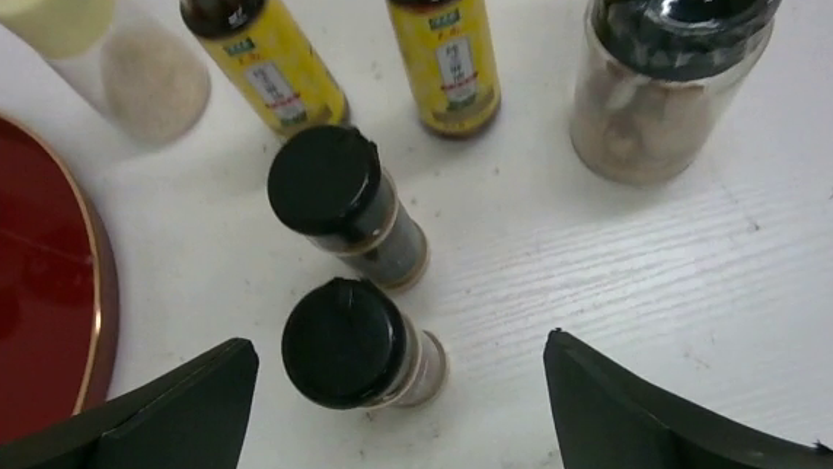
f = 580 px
| the red tray z distance from camera | 33 centimeters. |
| the black knob lid at column 325, row 174 aperture needed | 4 centimeters. |
